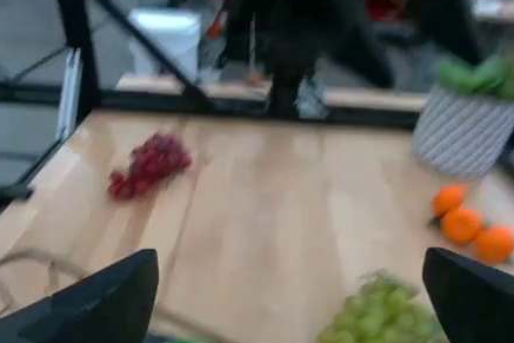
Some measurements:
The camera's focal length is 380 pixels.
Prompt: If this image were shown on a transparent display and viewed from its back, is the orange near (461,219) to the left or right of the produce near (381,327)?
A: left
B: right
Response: A

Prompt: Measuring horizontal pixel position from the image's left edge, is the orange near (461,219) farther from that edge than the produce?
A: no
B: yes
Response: B

